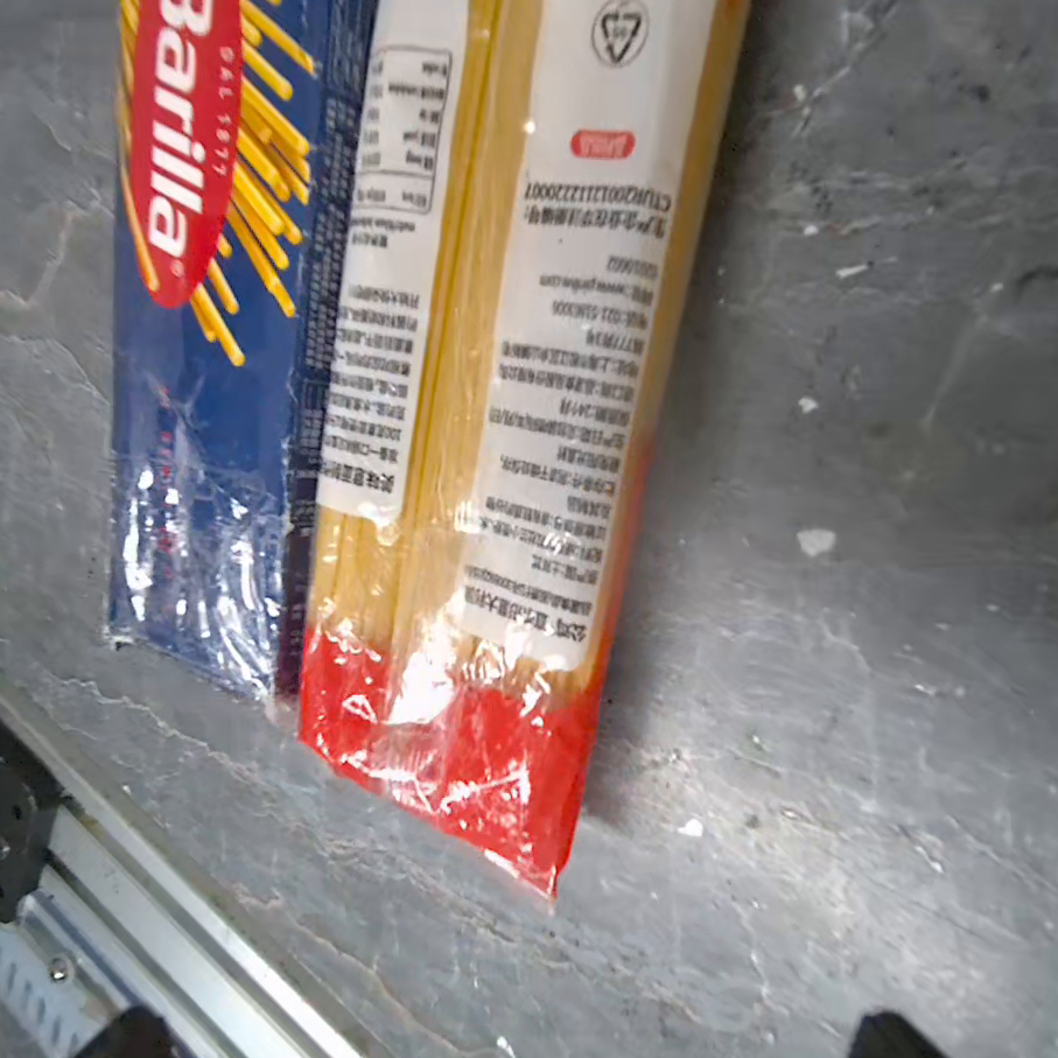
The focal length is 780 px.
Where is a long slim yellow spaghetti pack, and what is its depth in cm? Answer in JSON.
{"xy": [558, 46], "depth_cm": 15.1}
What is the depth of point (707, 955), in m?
0.197
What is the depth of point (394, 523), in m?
0.181
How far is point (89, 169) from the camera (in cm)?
25.7
